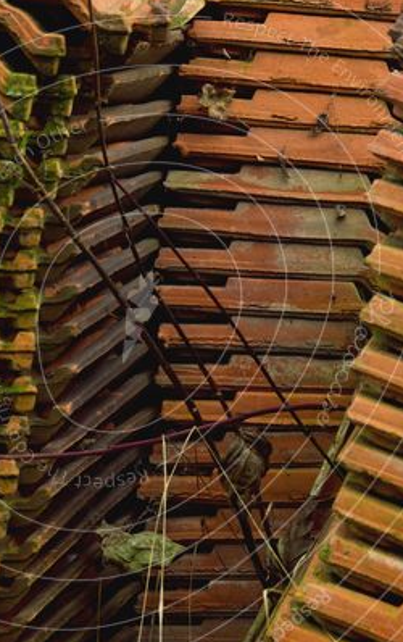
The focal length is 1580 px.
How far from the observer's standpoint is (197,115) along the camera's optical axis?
4.30 meters

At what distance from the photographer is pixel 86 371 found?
168 inches

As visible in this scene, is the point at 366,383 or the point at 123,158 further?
the point at 123,158

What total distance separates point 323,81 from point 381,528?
1.57 meters

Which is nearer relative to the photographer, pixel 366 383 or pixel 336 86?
pixel 366 383

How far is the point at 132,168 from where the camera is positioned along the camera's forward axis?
4312 mm

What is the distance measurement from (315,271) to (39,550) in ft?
3.51

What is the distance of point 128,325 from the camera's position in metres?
4.19

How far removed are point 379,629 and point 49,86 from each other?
4.57ft

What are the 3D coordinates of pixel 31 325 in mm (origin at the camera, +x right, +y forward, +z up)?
(-407, 3775, -10)

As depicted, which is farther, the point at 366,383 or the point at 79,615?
the point at 79,615

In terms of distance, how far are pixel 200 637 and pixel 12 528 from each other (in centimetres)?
65

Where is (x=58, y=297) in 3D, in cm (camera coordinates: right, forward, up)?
(-35, 389, 6)

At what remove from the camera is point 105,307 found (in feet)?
13.7

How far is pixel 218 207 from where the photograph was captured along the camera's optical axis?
4440mm

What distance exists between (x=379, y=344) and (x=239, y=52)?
1.35 m

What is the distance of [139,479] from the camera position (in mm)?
4471

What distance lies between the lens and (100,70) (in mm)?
3785

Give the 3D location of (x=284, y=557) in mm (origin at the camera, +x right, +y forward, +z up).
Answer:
(209, 3974, -594)

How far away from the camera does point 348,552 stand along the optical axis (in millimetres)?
3203

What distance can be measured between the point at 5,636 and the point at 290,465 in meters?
0.91
